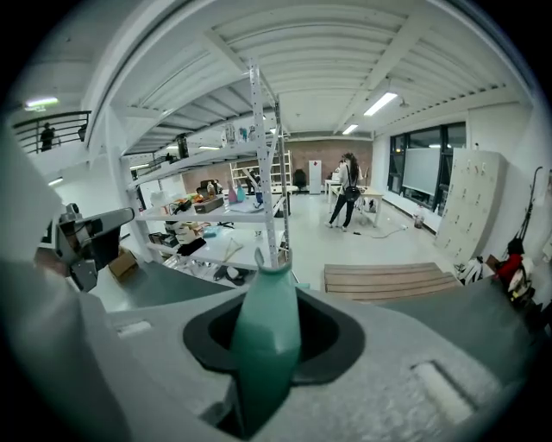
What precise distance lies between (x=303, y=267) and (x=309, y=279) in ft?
0.756

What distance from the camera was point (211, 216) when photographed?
86.4 centimetres

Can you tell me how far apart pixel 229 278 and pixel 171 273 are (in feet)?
2.514

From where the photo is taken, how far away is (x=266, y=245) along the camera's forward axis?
1.227 metres

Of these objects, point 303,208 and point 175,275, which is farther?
point 303,208

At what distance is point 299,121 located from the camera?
142.99 inches

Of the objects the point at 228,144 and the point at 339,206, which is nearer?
the point at 228,144

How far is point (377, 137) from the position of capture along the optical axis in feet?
13.427

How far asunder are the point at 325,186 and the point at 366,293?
4.334m

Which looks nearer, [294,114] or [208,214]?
[208,214]

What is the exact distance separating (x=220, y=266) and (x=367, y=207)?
12.824 feet

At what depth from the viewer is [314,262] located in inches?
71.76

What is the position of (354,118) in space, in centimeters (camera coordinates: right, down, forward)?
(236.9, -318.9, 305.0)

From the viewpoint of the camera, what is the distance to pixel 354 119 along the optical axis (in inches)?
122.09

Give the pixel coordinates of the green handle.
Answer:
(267, 332)

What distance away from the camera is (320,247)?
213.3 cm

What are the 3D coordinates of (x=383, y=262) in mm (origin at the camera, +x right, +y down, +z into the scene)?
(1576, 591, 1581)

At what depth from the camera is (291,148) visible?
5.095 meters
